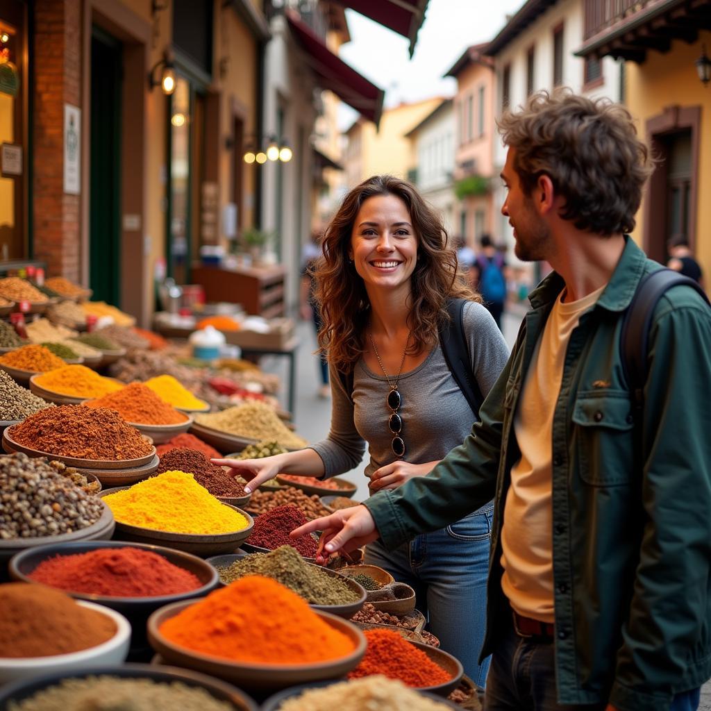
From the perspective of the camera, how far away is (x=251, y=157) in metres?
15.8

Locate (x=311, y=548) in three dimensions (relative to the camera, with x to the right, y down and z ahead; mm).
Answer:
(-146, 640, 3219)

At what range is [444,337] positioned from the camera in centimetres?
342

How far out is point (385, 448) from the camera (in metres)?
3.45

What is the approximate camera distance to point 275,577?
96.9 inches

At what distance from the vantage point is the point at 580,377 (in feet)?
6.98

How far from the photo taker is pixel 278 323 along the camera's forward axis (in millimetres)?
11078

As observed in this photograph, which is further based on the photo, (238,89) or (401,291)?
(238,89)

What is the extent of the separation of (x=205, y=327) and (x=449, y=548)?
6939 mm

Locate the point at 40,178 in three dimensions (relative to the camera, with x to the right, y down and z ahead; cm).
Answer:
(-238, -134, 735)

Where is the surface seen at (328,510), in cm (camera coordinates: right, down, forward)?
(-11, 64, 402)

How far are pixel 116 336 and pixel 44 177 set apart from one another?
1.45 metres

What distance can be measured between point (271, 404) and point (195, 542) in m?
4.62

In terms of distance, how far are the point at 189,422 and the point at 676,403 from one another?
107 inches

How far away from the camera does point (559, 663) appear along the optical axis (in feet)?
6.91

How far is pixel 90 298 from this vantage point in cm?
959

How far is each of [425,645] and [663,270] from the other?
1124mm

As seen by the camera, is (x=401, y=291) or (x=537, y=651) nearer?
(x=537, y=651)

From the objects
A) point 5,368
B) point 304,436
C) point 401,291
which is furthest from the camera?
point 304,436

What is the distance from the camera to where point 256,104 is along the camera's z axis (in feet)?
56.1

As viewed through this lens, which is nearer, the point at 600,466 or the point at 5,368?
the point at 600,466

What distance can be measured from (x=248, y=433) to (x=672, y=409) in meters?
3.08

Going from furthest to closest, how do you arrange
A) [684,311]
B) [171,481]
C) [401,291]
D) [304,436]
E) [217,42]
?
1. [217,42]
2. [304,436]
3. [401,291]
4. [171,481]
5. [684,311]
